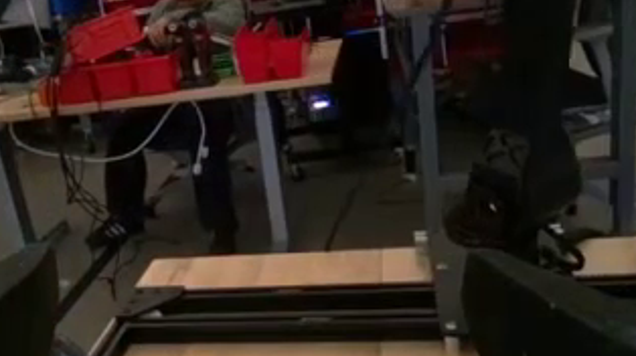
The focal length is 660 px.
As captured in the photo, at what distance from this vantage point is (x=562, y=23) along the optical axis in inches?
19.53

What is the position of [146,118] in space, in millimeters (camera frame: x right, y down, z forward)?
(-677, -236, 2517)

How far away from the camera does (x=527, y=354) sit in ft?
0.32

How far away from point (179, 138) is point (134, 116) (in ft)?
0.66

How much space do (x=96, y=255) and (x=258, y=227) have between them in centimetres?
73.6

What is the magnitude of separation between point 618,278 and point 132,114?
214.9 centimetres

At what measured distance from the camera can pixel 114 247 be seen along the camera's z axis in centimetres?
282.1

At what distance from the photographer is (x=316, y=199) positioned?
3.08 metres

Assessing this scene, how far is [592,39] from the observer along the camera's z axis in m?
2.11

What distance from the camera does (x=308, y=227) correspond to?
2.81m

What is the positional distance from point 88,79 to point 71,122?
0.37m

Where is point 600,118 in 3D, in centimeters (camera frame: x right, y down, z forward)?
(90.3, -19.6, 228.6)

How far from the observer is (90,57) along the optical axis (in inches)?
85.25

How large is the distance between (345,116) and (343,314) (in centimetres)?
294.2

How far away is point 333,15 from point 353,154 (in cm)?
82.8

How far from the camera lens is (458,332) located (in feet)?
1.91

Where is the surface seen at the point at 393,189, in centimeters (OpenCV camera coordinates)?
(33.2, 5.0, 308.8)

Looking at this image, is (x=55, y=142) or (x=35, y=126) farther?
(x=35, y=126)

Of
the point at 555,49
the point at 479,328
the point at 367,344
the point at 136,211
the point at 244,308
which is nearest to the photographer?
the point at 479,328

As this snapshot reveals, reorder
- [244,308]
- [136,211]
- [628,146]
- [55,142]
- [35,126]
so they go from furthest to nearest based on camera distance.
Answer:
1. [136,211]
2. [35,126]
3. [55,142]
4. [628,146]
5. [244,308]

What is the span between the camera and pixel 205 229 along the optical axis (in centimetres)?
283.9

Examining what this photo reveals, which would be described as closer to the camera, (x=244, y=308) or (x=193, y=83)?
(x=244, y=308)

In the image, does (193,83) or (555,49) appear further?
(193,83)
